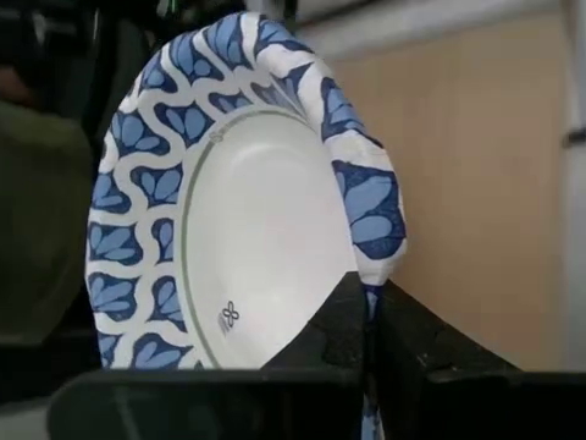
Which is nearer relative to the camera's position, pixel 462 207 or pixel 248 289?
pixel 248 289

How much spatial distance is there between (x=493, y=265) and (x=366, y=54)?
0.246m

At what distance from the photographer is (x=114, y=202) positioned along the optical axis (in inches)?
7.25

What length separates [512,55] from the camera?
29.9 cm

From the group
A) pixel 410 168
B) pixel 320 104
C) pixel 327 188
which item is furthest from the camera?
pixel 410 168

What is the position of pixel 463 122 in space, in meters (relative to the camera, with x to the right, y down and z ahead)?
(0.141, -0.080, 0.316)

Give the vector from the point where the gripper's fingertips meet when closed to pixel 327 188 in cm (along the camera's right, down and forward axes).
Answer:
(-0.7, -3.0, 3.4)

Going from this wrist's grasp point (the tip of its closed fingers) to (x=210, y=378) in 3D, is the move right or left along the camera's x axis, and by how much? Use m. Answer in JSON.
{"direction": "left", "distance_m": 0.027}

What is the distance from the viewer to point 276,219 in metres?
0.162

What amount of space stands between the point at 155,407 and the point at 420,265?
0.302m

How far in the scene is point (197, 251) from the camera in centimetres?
19.1

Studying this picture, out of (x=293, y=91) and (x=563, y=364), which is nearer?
(x=293, y=91)

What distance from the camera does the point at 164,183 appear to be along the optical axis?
0.189m

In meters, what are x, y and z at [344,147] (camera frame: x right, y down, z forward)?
(0.013, -0.018, 0.095)

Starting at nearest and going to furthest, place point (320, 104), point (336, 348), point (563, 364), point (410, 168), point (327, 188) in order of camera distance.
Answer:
point (336, 348) < point (320, 104) < point (327, 188) < point (563, 364) < point (410, 168)

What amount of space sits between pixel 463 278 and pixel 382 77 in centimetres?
20.7

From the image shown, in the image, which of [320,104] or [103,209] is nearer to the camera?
[320,104]

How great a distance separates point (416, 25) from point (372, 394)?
37.1 centimetres

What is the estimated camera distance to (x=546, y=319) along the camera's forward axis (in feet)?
0.812

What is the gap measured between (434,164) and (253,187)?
0.209 meters

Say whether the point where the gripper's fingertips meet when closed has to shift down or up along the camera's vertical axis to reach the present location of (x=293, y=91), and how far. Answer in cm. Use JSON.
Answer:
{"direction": "up", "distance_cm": 5.6}

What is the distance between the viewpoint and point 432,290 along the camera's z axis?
0.991 ft

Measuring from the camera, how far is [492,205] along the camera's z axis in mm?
287

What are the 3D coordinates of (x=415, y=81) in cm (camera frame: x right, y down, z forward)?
(11.3, -12.7, 35.5)

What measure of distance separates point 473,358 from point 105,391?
0.050 meters

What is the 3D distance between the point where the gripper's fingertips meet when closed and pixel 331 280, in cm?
3.6

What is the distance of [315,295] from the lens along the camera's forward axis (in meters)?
0.148
